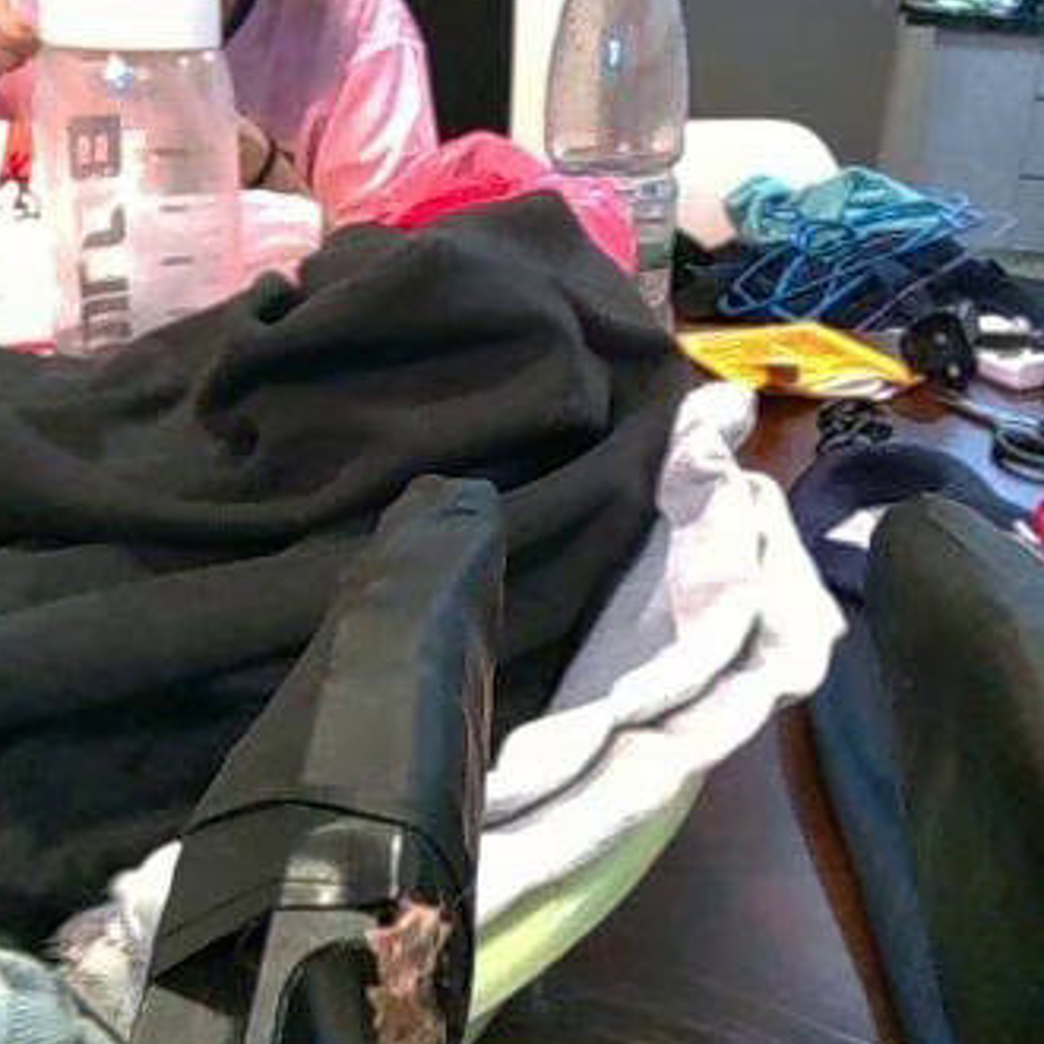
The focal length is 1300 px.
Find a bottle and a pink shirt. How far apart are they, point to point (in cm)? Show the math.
Bottle: at (615, 118), depth ~ 67.9 cm
Pink shirt: at (327, 58), depth ~ 100.4 cm
Offset across the image ~ 23.7 cm
Depth offset = 100.4 - 67.9 = 32.5 cm
Distance = sqrt(offset across the image**2 + depth offset**2) = sqrt(23.7**2 + 32.5**2) = 40.2 cm
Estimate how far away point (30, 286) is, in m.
0.562
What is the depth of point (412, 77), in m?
1.028
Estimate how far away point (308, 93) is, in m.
1.006
